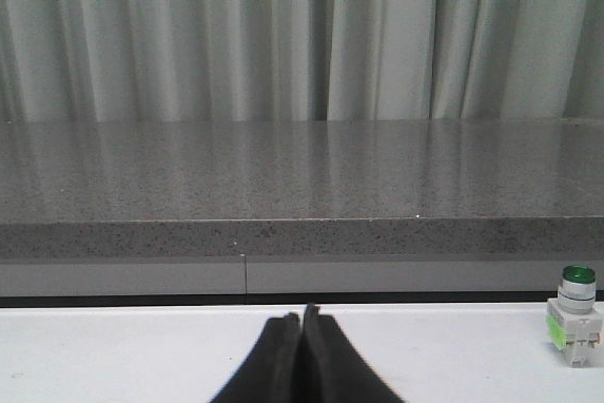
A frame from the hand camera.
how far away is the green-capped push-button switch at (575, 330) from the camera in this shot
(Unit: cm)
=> 42.4 centimetres
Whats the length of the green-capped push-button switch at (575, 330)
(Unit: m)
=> 0.084 metres
